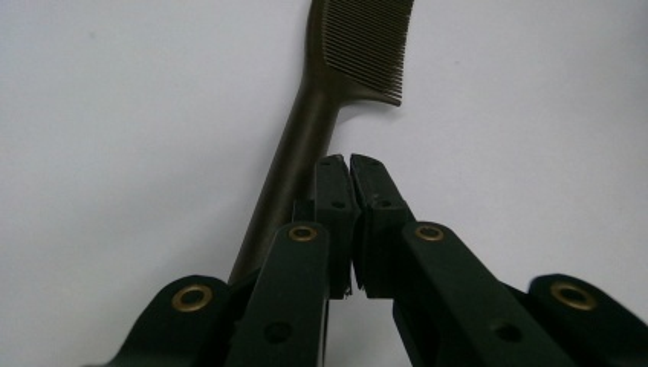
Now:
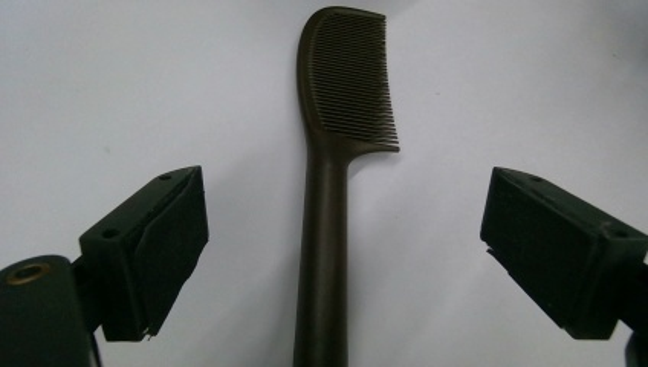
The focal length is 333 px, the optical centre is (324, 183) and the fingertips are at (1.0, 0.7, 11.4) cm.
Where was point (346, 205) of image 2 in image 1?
[328, 143]
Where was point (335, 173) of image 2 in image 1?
[325, 105]
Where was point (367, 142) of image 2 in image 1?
[368, 89]
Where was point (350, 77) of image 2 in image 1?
[368, 22]
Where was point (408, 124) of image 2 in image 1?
[417, 84]
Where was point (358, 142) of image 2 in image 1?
[358, 86]
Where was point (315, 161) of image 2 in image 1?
[307, 90]
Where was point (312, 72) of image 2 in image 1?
[328, 7]
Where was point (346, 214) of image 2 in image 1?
[325, 151]
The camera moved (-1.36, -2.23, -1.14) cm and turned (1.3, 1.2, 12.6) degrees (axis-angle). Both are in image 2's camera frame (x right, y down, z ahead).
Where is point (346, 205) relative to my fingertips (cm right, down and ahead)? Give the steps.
Match in image 1: (328, 143)
Lens distortion: small
Corrected for the turn = (328, 143) rotated by (-1.3, -1.2, -12.6) degrees = (313, 151)
Shift in y = 151 - 205 = -54 px
Pixels from centre = 151 - 183 = -32 px
Depth = (focal length × move down - pixels from centre × move ahead) / shift = (333 × (-2.23) - (-32) × (-1.14)) / (-54) = (-742.59 - 36.48) / (-54) = -779.07 / (-54) = 14.4 cm
Right of the camera = (x - centre x) × depth / focal length = (346 - 324) × 14.4 / 333 = 1.0 cm
Down from the camera = (y - centre y) × depth / focal length = (205 - 183) × 14.4 / 333 = 1.0 cm
Offset = (right, down, depth) - fingertips = (1.0, 1.0, 14.4) - (1.0, 0.7, 11.4) = (0.0, 0.3, 3.0) cm
Between the fingers? no
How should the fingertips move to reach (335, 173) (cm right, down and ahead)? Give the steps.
Match in image 1: (325, 105)
Lens distortion: small
Corrected for the turn = (325, 105) rotated by (-1.3, -1.2, -12.6) degrees = (302, 115)
Shift in y = 115 - 173 = -58 px
Pixels from centre = 115 - 183 = -68 px
Depth = (focal length × move down - pixels from centre × move ahead) / shift = (333 × (-2.23) - (-68) × (-1.14)) / (-58) = (-742.59 - 77.52) / (-58) = -820.11 / (-58) = 14.1 cm
Right of the camera = (x - centre x) × depth / focal length = (335 - 324) × 14.1 / 333 = 0.5 cm
Down from the camera = (y - centre y) × depth / focal length = (173 - 183) × 14.1 / 333 = -0.4 cm
Offset = (right, down, depth) - fingertips = (0.5, -0.4, 14.1) - (1.0, 0.7, 11.4) = (-0.5, -1.1, 2.7) cm
Between the fingers? no
